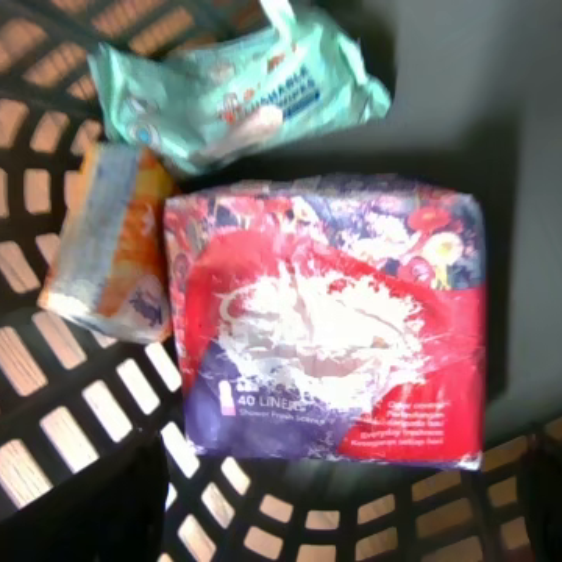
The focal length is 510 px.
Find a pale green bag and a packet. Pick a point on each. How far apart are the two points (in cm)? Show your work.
Pale green bag: at (261, 91), depth ≈ 20.0 cm
Packet: at (327, 270), depth ≈ 19.6 cm
Difference across the image ≈ 7.6 cm
Depth difference = 20.0 - 19.6 = 0.4 cm
Total distance = √(difference across the image² + depth difference²) = √(7.6² + 0.4²) = 7.6 cm
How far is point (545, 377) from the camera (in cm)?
24.8
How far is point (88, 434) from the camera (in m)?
0.192
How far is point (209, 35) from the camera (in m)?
0.210
